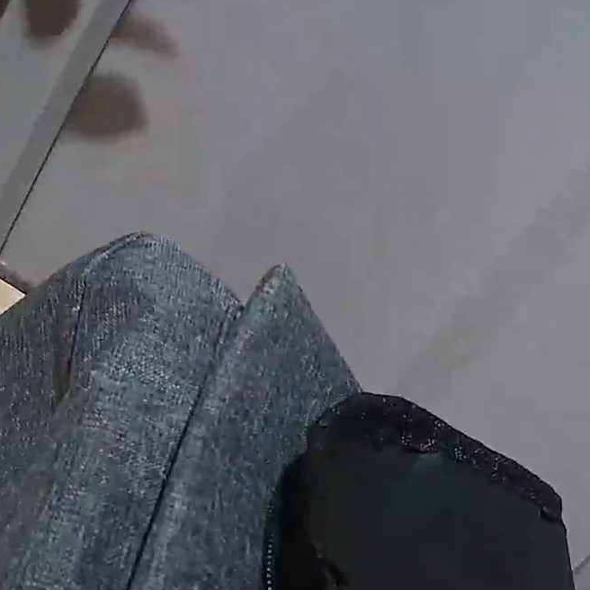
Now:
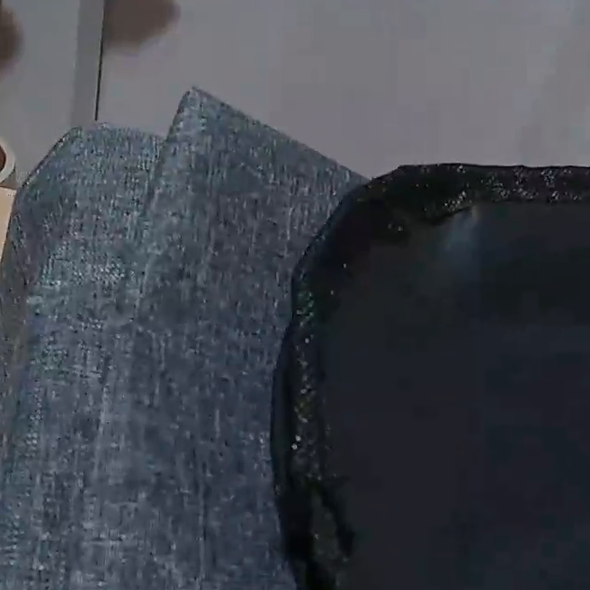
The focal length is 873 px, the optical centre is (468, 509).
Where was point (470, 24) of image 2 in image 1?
[409, 235]
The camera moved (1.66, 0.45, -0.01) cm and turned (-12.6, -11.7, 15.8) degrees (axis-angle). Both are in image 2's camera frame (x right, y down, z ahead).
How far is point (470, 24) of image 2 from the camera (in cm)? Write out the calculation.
In image 1: (409, 235)
Lens distortion: too large to triangulate
Estimated depth ~ 146.9 cm
